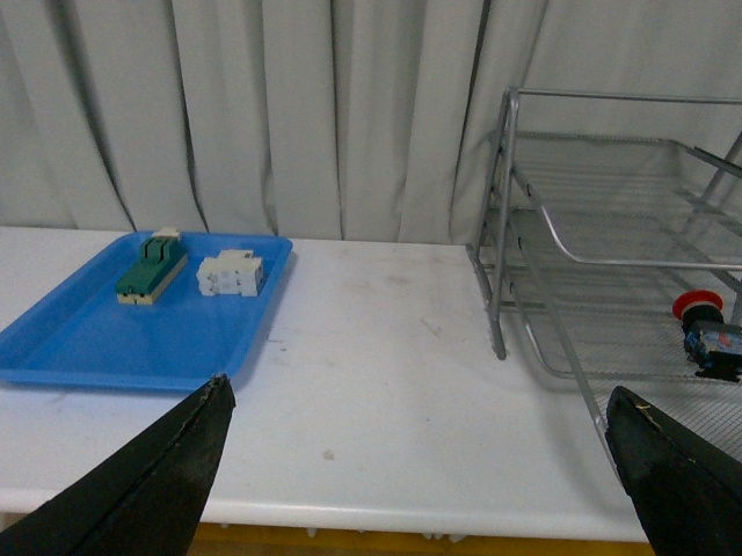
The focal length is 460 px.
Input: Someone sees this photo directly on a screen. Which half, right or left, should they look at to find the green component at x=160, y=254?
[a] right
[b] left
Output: b
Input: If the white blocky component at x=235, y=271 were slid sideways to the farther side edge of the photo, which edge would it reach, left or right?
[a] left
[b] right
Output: b
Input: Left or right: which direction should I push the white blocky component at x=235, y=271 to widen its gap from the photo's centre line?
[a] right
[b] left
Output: b
